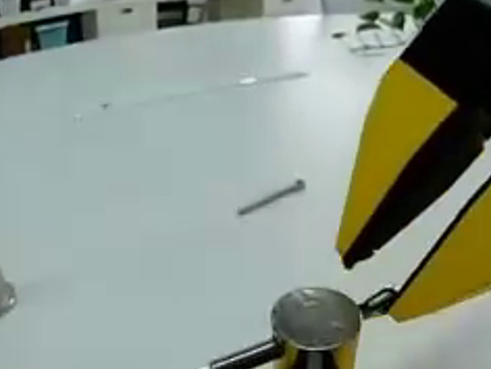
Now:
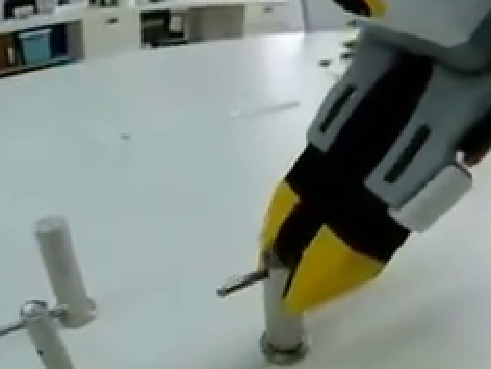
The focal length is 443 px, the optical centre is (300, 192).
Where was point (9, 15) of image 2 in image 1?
[25, 8]
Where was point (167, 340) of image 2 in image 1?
[94, 345]
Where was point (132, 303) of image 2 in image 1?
[62, 292]
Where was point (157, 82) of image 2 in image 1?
[156, 56]
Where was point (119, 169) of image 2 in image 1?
[91, 137]
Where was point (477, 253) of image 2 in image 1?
out of view
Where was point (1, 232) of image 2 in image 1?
out of view
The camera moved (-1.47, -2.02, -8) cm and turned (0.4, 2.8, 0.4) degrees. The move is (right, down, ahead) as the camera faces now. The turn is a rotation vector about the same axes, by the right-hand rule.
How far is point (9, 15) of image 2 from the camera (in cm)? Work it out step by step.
Match in image 1: (25, 8)
Lens distortion: too large to triangulate
Depth ≈ 378.5 cm
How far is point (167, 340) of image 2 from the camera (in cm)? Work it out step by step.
Match in image 1: (94, 345)
Lens distortion: too large to triangulate
Depth ≈ 23.1 cm
